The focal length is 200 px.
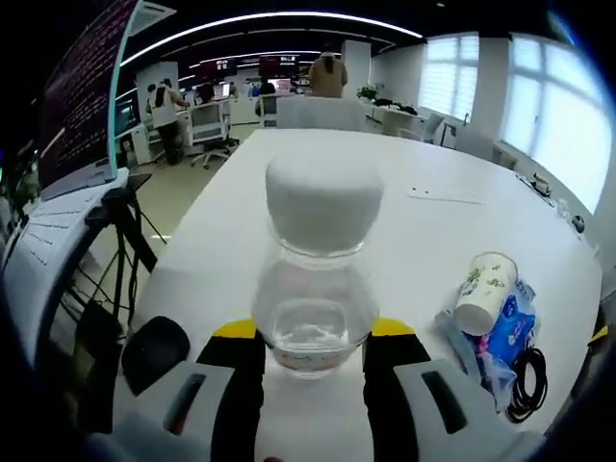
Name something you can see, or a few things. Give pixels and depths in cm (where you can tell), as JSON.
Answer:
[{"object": "smooth white table", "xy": [385, 221], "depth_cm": 32.3}, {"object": "black mouse", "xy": [154, 351]}, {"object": "monitor", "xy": [82, 91]}, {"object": "matt white plastic cap", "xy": [323, 204]}, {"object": "printed paper cup", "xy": [484, 293]}]

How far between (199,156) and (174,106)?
88.6cm

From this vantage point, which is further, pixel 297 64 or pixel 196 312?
pixel 297 64

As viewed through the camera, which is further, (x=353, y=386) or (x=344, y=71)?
(x=344, y=71)

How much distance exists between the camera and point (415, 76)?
127.17 inches

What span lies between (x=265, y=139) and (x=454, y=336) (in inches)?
30.57

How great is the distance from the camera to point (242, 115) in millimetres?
4161

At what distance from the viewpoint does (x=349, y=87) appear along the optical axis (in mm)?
4442

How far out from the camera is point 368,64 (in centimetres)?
418.4

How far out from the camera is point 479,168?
71.2 centimetres

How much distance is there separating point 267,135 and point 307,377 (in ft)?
2.677

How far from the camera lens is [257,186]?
0.397 meters

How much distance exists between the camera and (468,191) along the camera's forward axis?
0.469 meters

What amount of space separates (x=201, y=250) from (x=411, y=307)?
0.278 m

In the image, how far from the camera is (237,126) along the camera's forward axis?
13.973 feet

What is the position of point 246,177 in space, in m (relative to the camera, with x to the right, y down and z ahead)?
(-0.150, -0.116, 0.427)

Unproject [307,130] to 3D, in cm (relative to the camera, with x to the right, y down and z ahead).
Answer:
(-2.9, -43.7, 82.1)
